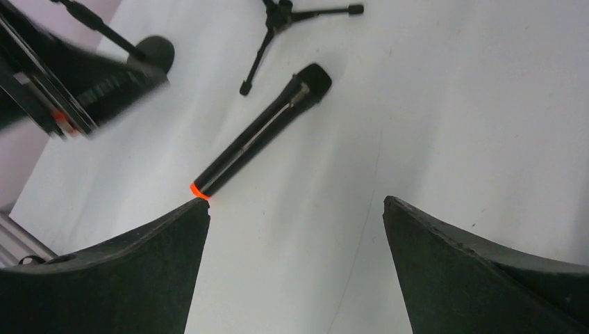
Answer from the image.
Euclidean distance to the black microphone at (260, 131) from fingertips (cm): 26.0
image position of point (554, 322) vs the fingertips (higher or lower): lower
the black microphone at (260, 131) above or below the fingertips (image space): above
